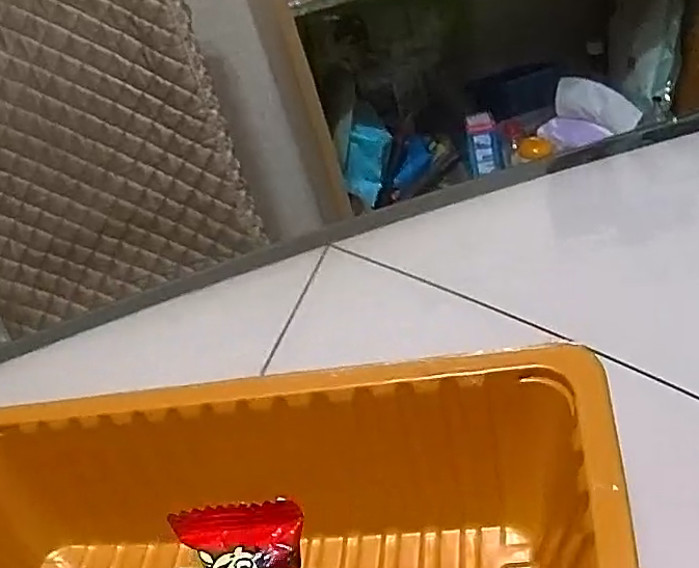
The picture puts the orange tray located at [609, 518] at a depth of 20.5 cm.
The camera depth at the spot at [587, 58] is 124.5 cm.
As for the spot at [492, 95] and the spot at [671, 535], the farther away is the spot at [492, 95].
